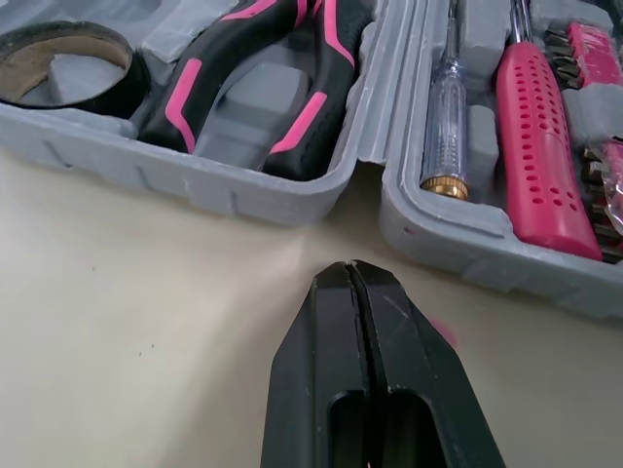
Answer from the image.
Of the hinge at [374, 132] and the surface at [25, 436], which one is farther from the camera?
=> the hinge at [374, 132]
Estimate how far the surface at [361, 352] lies from the hinge at [374, 132] in the physical scene. Report lengths in m.
=> 0.063 meters
Estimate depth: the surface at [20, 65]. Report lengths in m.
=> 0.107 meters
The surface at [123, 21] and the surface at [20, 65]: distance, in m?
=> 0.040 meters
Could you tell me how far apart the surface at [344, 175] and the surface at [22, 410] really are, in m?
=> 0.084 meters
Ranking the surface at [344, 175] and the surface at [361, 352] by distance from the camera, which comes out farther?
=> the surface at [344, 175]
Would you say the surface at [123, 21] or the surface at [187, 345] is farther from the camera?
=> the surface at [123, 21]
